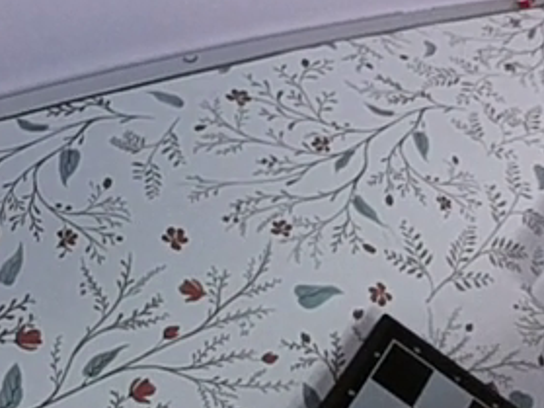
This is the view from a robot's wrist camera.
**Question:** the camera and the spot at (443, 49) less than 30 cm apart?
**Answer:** Nope

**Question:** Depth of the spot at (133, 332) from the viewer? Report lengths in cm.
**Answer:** 38.6 cm, roughly.

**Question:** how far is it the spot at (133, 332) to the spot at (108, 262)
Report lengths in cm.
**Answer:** Looks like 5.2 cm.

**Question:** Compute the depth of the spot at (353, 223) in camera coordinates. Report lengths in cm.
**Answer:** Approximately 47.4 cm.

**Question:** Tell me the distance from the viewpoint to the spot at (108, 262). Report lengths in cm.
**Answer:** Looks like 41.1 cm.

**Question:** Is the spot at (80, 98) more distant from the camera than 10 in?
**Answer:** Yep

